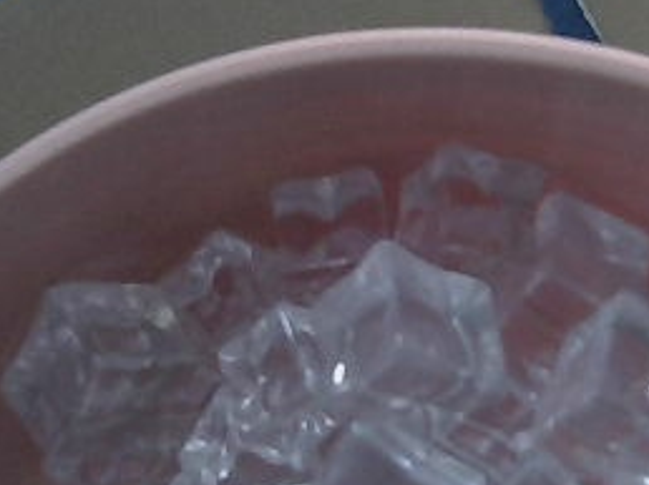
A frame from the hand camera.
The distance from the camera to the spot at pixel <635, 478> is 17 cm.
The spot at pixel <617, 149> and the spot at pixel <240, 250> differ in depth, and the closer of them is the spot at pixel <617, 149>.
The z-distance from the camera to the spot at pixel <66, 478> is 20 cm.
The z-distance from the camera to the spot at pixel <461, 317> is 18 cm.
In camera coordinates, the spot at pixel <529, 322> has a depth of 18 cm.
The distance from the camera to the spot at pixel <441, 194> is 19 cm.
